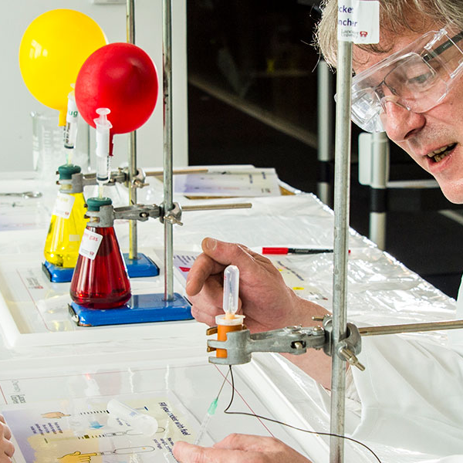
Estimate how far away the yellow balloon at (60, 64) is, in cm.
240.6
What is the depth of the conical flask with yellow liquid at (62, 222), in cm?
172.0
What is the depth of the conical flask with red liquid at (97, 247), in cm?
149.2
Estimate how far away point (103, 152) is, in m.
1.471
